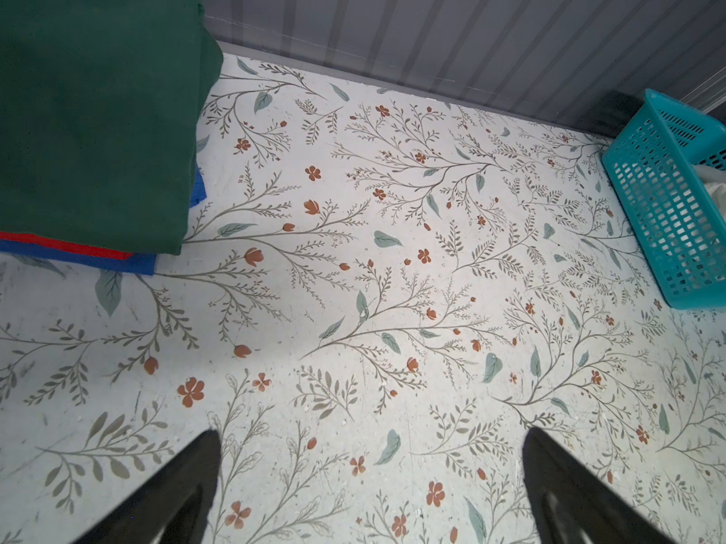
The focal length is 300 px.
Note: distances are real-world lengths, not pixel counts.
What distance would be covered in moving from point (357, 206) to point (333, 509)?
9.65 inches

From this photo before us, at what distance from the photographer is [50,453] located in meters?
0.179

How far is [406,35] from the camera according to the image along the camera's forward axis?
15.81 inches

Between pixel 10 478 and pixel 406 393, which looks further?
pixel 406 393

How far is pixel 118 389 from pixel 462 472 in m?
0.261

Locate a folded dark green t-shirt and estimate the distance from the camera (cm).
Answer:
[61, 118], 19.6 cm

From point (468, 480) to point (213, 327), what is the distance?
0.237 m

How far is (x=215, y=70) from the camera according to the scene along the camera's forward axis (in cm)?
27.3

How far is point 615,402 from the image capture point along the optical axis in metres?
0.343

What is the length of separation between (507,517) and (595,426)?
0.150 metres

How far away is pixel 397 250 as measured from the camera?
318 millimetres

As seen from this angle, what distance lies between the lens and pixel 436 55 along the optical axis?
0.431 m

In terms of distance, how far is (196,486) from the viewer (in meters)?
0.082

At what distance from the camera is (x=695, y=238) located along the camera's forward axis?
1.370 ft

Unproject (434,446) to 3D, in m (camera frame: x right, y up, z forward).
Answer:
(0.060, -0.137, 0.254)

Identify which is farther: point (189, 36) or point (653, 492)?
point (653, 492)

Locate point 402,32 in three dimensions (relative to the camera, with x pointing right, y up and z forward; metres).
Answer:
(0.052, 0.292, 0.397)

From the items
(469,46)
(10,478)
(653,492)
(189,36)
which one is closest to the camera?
(10,478)
